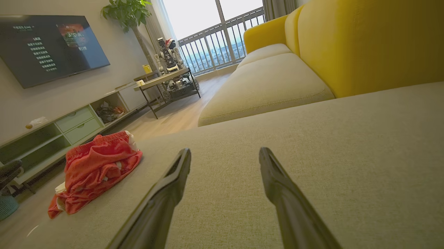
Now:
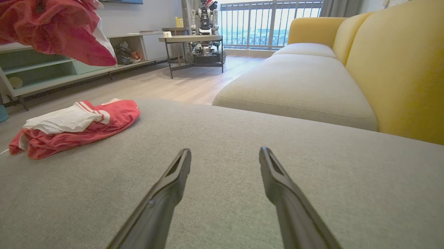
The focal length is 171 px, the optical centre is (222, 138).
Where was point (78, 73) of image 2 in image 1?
[72, 144]
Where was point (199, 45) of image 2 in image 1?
[171, 82]
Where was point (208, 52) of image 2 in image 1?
[182, 85]
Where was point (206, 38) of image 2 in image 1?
[175, 74]
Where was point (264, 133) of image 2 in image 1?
[239, 132]
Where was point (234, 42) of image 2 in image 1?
[201, 68]
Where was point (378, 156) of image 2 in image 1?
[322, 117]
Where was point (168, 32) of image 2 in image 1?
[141, 81]
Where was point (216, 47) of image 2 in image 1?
[187, 78]
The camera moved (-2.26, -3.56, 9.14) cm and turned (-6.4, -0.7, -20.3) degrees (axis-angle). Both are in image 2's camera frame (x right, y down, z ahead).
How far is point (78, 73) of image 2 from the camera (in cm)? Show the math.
Match in image 1: (72, 144)
Lens distortion: small
Without the rotation = (72, 144) rotated by (6.4, 0.7, 20.3) degrees = (83, 73)
Parallax in x = 83 − 78 = 5 px, too small to triangulate
Depth ≈ 175.3 cm
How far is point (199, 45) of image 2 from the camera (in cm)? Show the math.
Match in image 1: (171, 82)
Lens distortion: small
Without the rotation = (171, 82) rotated by (6.4, 0.7, 20.3) degrees = (198, 46)
Parallax in x = 198 − 199 = -1 px, too small to triangulate
Depth ≈ 297.1 cm
